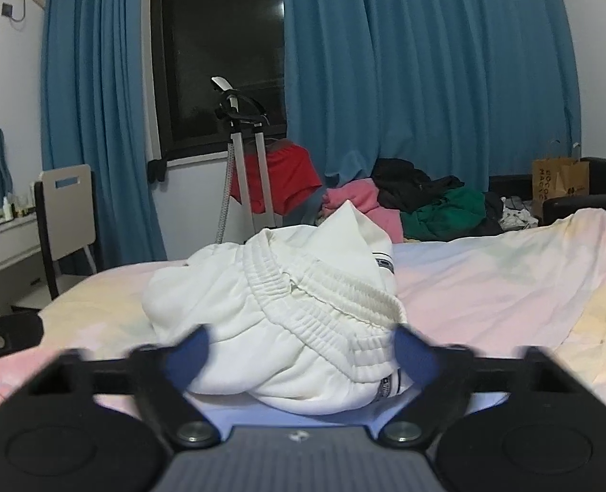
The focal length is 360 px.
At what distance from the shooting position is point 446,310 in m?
0.446

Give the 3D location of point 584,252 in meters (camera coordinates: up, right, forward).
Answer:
(-0.012, 0.542, 0.531)

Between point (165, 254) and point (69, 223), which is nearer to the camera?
point (69, 223)

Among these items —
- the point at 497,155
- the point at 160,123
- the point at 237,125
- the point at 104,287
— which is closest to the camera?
the point at 104,287

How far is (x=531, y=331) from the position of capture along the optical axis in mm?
374

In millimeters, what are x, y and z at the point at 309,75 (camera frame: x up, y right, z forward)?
(775, 29, 1492)

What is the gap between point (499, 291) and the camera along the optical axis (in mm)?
470

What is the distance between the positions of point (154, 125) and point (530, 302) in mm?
1958

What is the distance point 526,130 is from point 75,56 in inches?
100.17

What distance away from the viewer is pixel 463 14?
4.136 ft

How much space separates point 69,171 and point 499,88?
6.318 feet

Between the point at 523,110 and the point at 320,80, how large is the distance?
0.967 m

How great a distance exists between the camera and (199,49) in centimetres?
169.2

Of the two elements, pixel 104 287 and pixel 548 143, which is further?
pixel 548 143

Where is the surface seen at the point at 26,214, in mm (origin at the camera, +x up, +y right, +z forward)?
(167, -1416, 1419)

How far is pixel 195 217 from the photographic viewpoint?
1.852m

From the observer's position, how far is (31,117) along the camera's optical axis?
1659 mm

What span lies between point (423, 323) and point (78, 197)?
146.7 cm

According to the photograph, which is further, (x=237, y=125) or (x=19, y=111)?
(x=19, y=111)

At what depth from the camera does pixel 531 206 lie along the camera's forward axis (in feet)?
4.284

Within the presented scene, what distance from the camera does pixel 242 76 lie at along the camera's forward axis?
1687 millimetres

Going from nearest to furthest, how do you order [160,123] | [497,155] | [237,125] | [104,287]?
[104,287] < [237,125] < [497,155] < [160,123]

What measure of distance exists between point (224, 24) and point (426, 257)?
5.603ft
